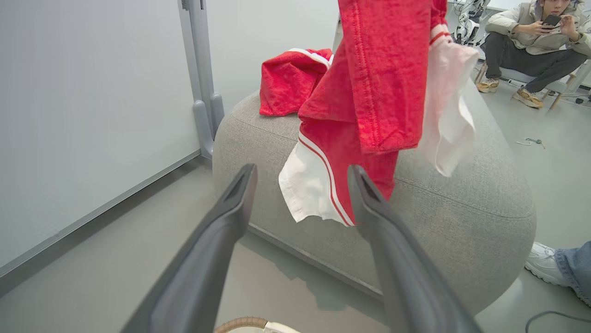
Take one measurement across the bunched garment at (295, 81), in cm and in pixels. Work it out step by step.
True size ≈ 10.5 cm
Endpoints: (295, 48), (295, 113)
Apparent size = 113 − 48 = 65 px
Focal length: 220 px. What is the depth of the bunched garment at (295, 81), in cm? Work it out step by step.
Distance from the camera = focal length × true size ÷ apparent size = 220 × 10.5 ÷ 65 = 35.5 cm
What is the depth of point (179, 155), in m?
0.67
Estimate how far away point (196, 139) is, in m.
0.71
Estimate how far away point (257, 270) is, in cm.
51.2
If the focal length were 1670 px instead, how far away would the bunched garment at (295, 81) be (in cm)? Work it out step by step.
Distance from the camera = focal length × true size ÷ apparent size = 1670 × 10.5 ÷ 65 = 269.8 cm
